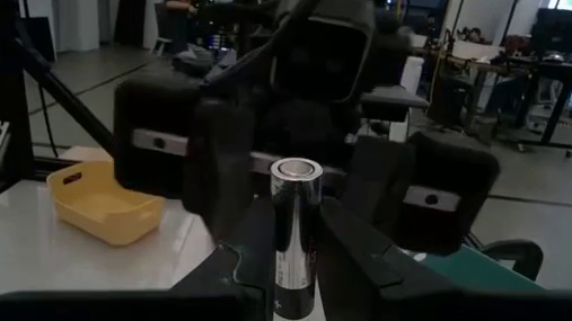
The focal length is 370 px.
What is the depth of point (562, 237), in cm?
234.8
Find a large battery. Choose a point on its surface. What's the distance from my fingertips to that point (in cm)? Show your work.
Where the fingertips would meet: at (292, 214), depth: about 10.9 cm
Large battery: at (295, 171), depth: about 10.0 cm
Ahead = object depth - fingertip depth = 10.0 - 10.9 = -0.9 cm
Right of the fingertips: about 0.0 cm
Down from the fingertips: about -1.3 cm
Straight-line distance = sqrt(ahead^2 + right^2 + down^2) = sqrt((-0.9)^2 + 0.0^2 + (-1.3)^2) = 1.6 cm
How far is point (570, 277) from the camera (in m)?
1.949
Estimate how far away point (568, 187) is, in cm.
315.9
